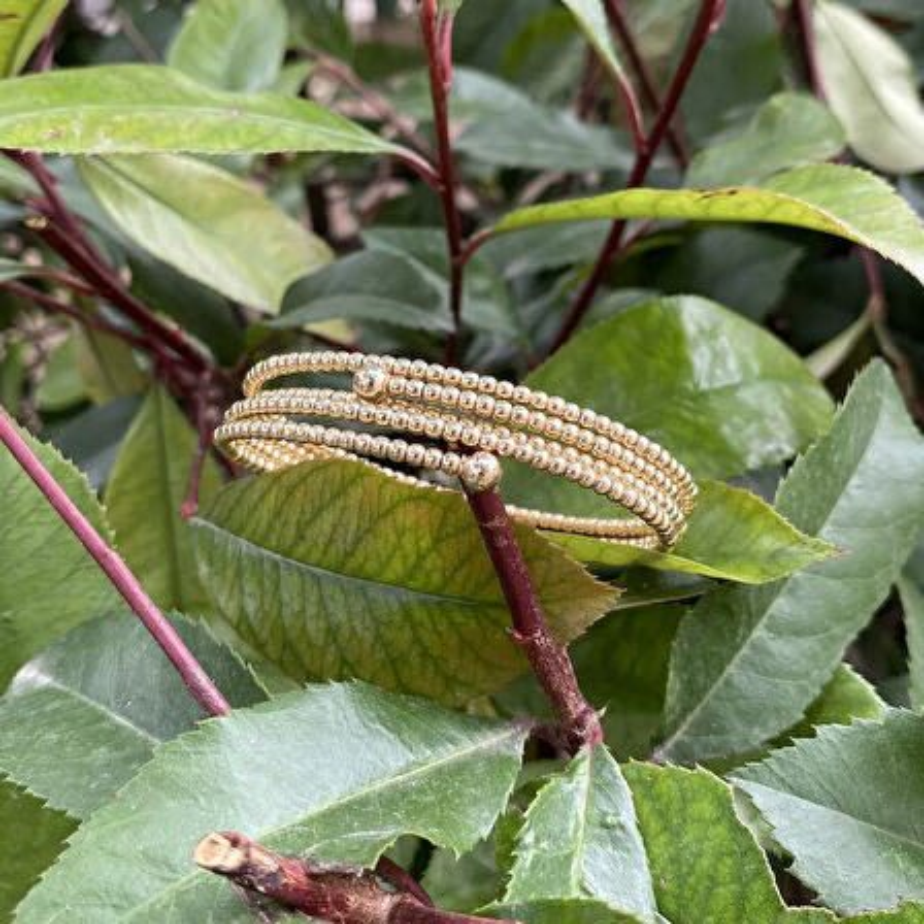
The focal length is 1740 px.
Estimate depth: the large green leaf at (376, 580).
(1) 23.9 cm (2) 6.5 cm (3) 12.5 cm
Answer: (1) 23.9 cm
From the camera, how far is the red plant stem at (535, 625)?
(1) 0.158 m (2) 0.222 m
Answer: (2) 0.222 m
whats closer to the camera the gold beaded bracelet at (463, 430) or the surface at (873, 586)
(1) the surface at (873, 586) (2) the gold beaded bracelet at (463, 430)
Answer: (2) the gold beaded bracelet at (463, 430)
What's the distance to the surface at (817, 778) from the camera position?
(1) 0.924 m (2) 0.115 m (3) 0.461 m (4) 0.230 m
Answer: (4) 0.230 m
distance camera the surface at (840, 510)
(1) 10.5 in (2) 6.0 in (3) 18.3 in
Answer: (1) 10.5 in
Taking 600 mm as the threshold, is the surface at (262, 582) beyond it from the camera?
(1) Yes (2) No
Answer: (2) No
